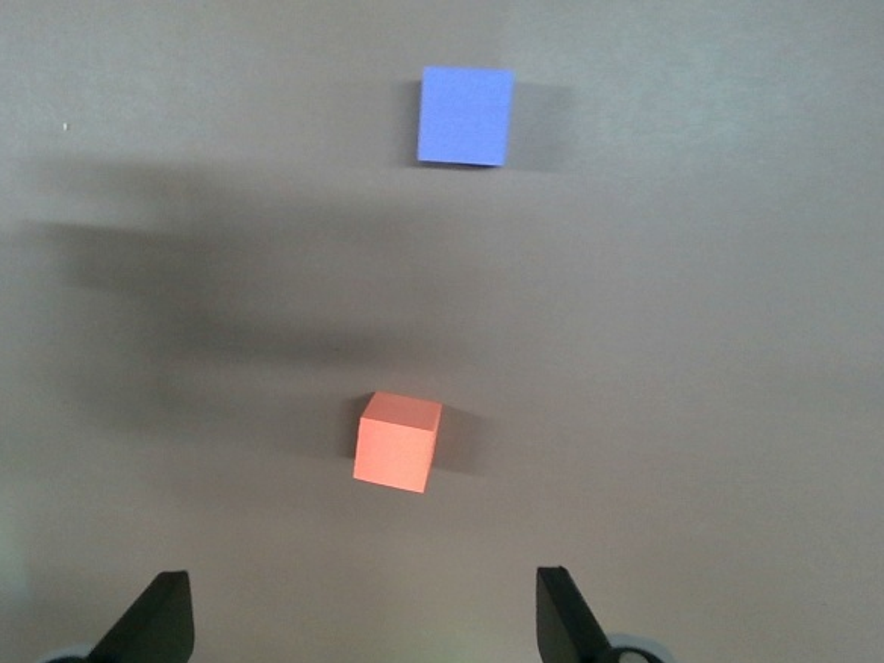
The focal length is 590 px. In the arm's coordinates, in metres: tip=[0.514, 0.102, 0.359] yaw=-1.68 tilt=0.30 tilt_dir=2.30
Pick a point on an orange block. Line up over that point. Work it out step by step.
Orange block: at (397, 424)
Spot straight below the gripper: (470, 297)
Offset right in the image ≈ -0.054 m
Offset up in the image ≈ -0.095 m
Image right, in the arm's axes = (cos(yaw), sin(yaw)) = (cos(-1.68), sin(-1.68)) = (-0.109, -0.994)
Image up, in the arm's axes = (-sin(yaw), cos(yaw)) = (0.994, -0.109)
Move = offset right * image right + offset up * image up = -0.054 * (-0.109, -0.994) + (-0.095) * (0.994, -0.109) = (-0.089, 0.064) m
Target = tip + move = (0.514, 0.102) + (-0.089, 0.064) = (0.425, 0.166) m
Distance to move = sqrt((-0.089)^2 + 0.064^2) = 0.110 m
Lined up before moving (within 0.02 m)? 0.110 >= 0.02, so no
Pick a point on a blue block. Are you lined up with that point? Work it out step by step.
Blue block: at (465, 102)
Spot straight below the gripper: (470, 297)
Offset right in the image ≈ -0.002 m
Offset up in the image ≈ 0.149 m
Image right, in the arm's axes = (cos(yaw), sin(yaw)) = (cos(-1.68), sin(-1.68)) = (-0.109, -0.994)
Image up, in the arm's axes = (-sin(yaw), cos(yaw)) = (0.994, -0.109)
Move = offset right * image right + offset up * image up = -0.002 * (-0.109, -0.994) + 0.149 * (0.994, -0.109) = (0.148, -0.014) m
Target = tip + move = (0.514, 0.102) + (0.148, -0.014) = (0.662, 0.088) m
Distance to move = sqrt(0.148^2 + (-0.014)^2) = 0.149 m
Lined up (within 0.02 m)? 0.149 >= 0.02, so no
